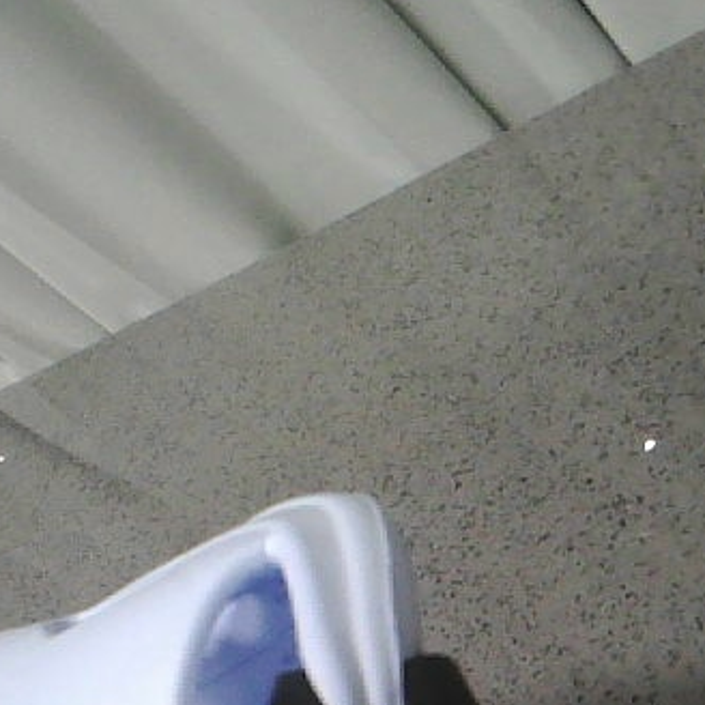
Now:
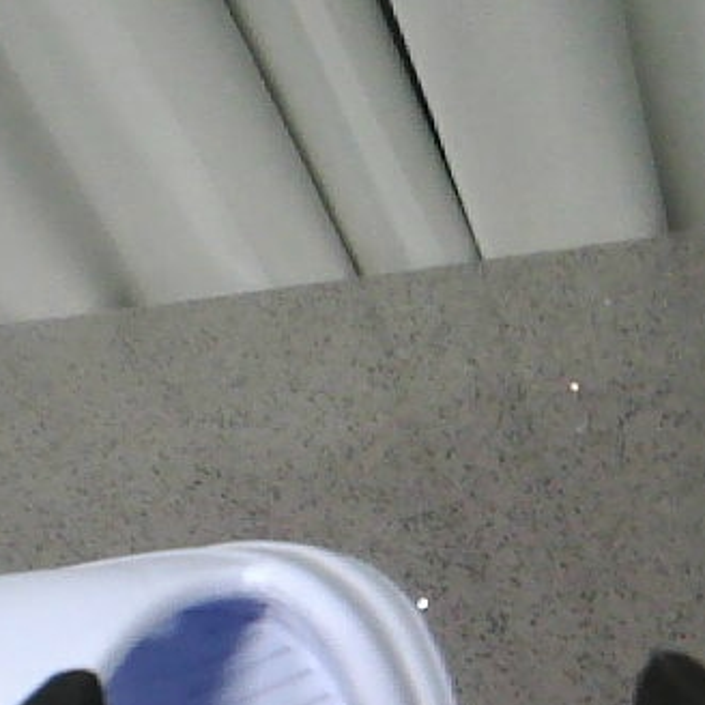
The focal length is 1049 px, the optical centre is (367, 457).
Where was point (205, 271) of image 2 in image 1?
[353, 181]
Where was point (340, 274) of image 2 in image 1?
[486, 136]
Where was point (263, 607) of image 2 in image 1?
moved
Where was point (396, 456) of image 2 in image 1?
[586, 302]
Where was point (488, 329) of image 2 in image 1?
[655, 138]
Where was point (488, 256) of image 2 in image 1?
[637, 60]
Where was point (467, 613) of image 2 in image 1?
[700, 442]
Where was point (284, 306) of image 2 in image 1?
[438, 188]
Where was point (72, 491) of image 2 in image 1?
[284, 431]
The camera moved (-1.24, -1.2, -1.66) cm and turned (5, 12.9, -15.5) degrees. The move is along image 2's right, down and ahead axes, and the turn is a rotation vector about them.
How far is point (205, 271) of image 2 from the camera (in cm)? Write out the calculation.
Match in image 1: (353, 181)
Lens distortion: small
Without the rotation = (353, 181) rotated by (-5, -12.9, 15.5) degrees = (181, 246)
Disparity in y = 246 - 271 = -25 px
Pixels from centre = 246 - 457 = -211 px
Depth = (focal length · move down - pixels from centre · move ahead) / disparity = (1049 · (-1.2) - (-211) · (-1.66)) / (-25) = (-1258.8 - 350.26) / (-25) = -1609.06 / (-25) = 64.4 cm
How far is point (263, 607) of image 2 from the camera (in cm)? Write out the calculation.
Match in image 1: it moved, so can't triangulate
Estimated depth ≈ 18.7 cm
